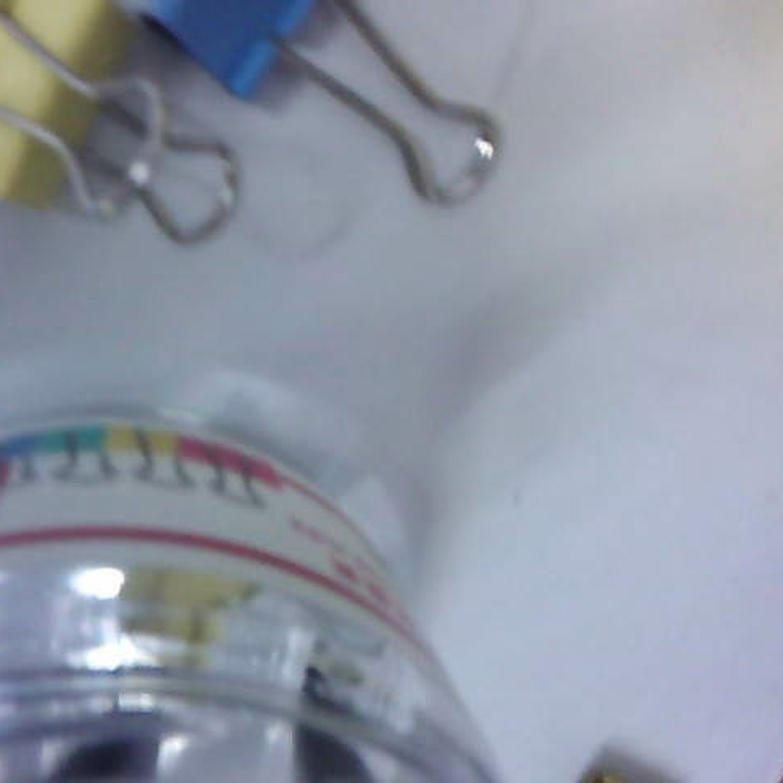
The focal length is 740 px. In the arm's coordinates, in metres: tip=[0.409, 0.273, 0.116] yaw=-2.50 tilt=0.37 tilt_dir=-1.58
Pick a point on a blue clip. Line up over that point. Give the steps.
Blue clip: pixel (227, 33)
Spot straight below the gripper: (214, 572)
Offset right in the picture ≈ 0.001 m
Offset up in the picture ≈ 0.080 m
Picture right, in the arm's axes = (cos(yaw), sin(yaw)) = (cos(-2.50), sin(-2.50)) = (-0.801, -0.598)
Picture up, in the arm's axes = (-sin(yaw), cos(yaw)) = (0.598, -0.801)
Move = offset right * picture right + offset up * picture up = 0.001 * (-0.801, -0.598) + 0.080 * (0.598, -0.801) = (0.047, -0.065) m
Target = tip + move = (0.409, 0.273) + (0.047, -0.065) = (0.456, 0.208) m
Length of the move = sqrt(0.047^2 + (-0.065)^2) = 0.080 m
Lined up before moving (within 0.02 m)? 0.080 >= 0.02, so no
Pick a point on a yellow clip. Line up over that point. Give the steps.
Yellow clip: pixel (87, 33)
Spot straight below the gripper: (214, 572)
Offset right in the picture ≈ -0.015 m
Offset up in the picture ≈ 0.079 m
Picture right, in the arm's axes = (cos(yaw), sin(yaw)) = (cos(-2.50), sin(-2.50)) = (-0.801, -0.598)
Picture up, in the arm's axes = (-sin(yaw), cos(yaw)) = (0.598, -0.801)
Move = offset right * picture right + offset up * picture up = -0.015 * (-0.801, -0.598) + 0.079 * (0.598, -0.801) = (0.059, -0.054) m
Target = tip + move = (0.409, 0.273) + (0.059, -0.054) = (0.468, 0.219) m
Length of the move = sqrt(0.059^2 + (-0.054)^2) = 0.080 m
Lined up before moving (within 0.02 m)? 0.080 >= 0.02, so no
